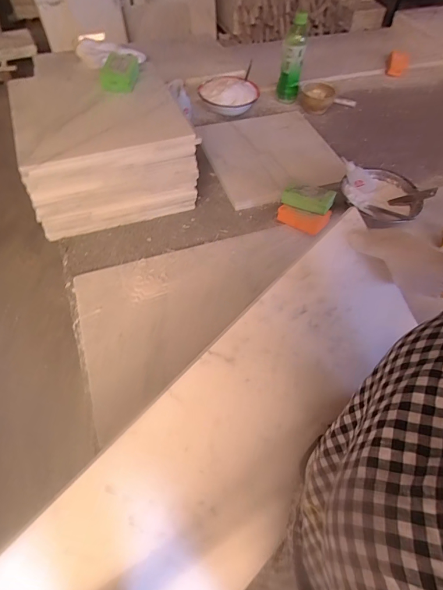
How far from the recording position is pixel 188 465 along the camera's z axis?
403mm

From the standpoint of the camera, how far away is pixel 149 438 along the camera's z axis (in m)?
0.376

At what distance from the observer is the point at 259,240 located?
2.173ft

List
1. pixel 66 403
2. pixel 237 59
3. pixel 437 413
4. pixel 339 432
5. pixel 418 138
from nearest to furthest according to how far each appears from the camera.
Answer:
1. pixel 437 413
2. pixel 339 432
3. pixel 418 138
4. pixel 237 59
5. pixel 66 403

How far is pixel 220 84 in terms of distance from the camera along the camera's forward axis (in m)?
0.907

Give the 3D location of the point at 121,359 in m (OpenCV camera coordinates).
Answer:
(-0.154, 0.101, 0.513)

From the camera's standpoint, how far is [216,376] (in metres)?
0.405

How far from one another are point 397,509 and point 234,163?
74.1cm

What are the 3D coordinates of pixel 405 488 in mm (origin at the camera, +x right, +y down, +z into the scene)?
(96, 102, 173)

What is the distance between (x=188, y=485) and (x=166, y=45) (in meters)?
1.235

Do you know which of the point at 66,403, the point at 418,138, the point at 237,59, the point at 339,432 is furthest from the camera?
the point at 66,403

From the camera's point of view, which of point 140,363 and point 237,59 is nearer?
point 140,363

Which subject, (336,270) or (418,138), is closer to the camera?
(336,270)

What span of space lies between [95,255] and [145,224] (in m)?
0.121

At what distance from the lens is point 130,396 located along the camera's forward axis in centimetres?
48.5

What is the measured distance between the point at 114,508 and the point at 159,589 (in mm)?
130

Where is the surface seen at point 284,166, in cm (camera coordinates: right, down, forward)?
(14.7, -30.2, 77.6)

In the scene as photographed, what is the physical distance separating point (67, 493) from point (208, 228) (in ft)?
1.650

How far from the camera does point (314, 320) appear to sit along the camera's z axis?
0.452m

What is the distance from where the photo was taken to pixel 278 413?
1.488ft

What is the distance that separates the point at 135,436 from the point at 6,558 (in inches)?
6.44

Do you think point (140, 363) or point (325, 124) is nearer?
point (140, 363)

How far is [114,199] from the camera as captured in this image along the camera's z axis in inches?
24.81
